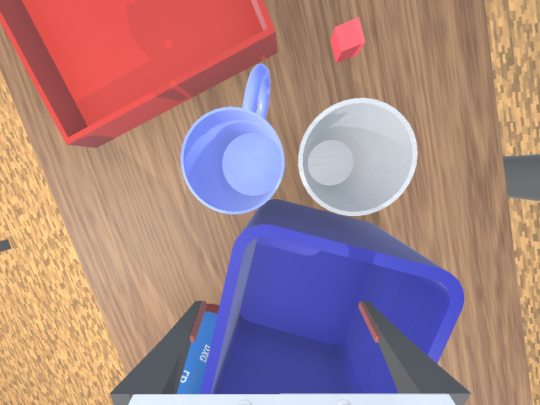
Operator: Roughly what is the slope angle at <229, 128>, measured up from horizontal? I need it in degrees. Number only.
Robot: 90
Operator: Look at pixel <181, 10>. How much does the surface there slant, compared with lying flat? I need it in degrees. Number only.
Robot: 0
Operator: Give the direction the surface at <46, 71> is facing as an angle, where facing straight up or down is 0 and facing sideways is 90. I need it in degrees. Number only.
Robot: 90
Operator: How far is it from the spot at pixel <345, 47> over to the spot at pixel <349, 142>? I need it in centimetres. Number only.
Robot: 8.2
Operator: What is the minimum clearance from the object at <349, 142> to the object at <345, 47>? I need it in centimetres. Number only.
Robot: 6.8
